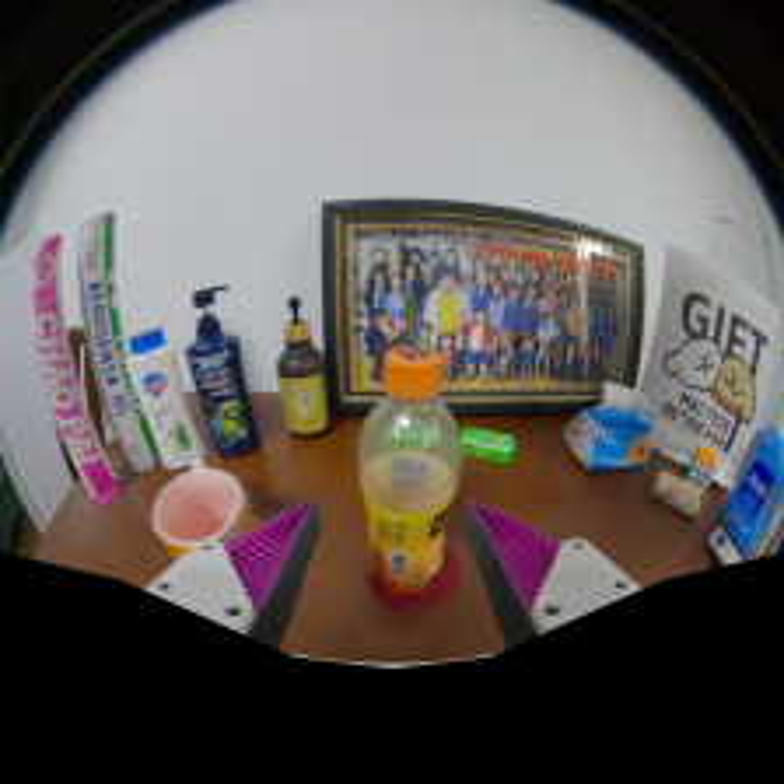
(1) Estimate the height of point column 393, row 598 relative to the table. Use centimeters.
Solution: 0.0 centimeters
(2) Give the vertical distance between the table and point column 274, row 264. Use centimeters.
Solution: 26.4 centimeters
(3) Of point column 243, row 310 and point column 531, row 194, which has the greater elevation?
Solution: point column 531, row 194
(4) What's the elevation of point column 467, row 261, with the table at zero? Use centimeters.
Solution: 25.7 centimeters
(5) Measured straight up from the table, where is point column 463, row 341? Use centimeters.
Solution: 12.9 centimeters
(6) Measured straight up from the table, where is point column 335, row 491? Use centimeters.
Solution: 0.0 centimeters
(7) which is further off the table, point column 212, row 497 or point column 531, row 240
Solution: point column 531, row 240
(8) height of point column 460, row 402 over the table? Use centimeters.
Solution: 3.4 centimeters
